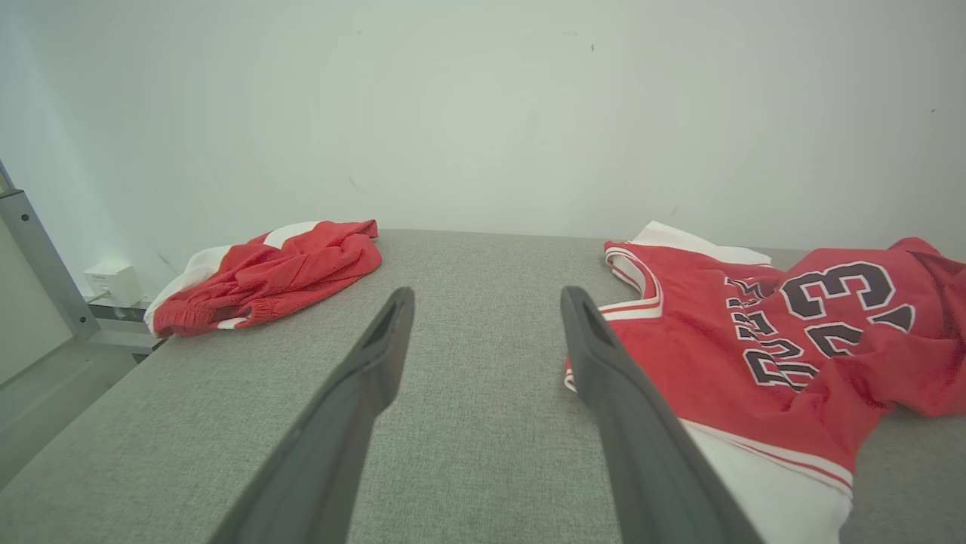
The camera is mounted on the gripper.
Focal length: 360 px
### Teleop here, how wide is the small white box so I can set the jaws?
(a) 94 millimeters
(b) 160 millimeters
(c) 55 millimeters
a

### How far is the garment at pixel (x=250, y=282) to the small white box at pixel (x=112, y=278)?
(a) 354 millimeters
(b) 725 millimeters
b

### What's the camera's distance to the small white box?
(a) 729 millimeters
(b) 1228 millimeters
a

